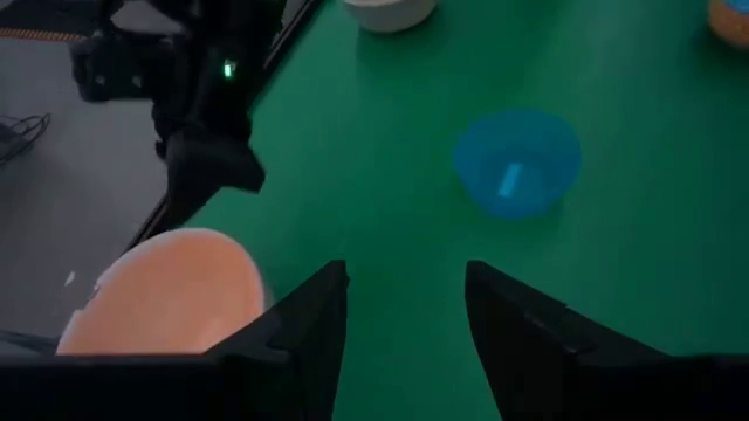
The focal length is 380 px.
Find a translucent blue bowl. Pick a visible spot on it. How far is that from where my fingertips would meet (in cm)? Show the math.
Where the fingertips would meet: pixel (412, 280), depth ≈ 11.0 cm
Translucent blue bowl: pixel (519, 156), depth ≈ 41.6 cm
Ahead = object depth - fingertip depth = 41.6 - 11.0 = 30.6 cm
Right of the fingertips ≈ 14.6 cm
Down from the fingertips ≈ -8.3 cm
Distance = sqrt(ahead^2 + right^2 + down^2) = sqrt(30.6^2 + 14.6^2 + (-8.3)^2) = 34.9 cm
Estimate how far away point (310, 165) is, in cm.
48.7
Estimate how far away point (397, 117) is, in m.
0.499
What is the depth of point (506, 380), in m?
0.080
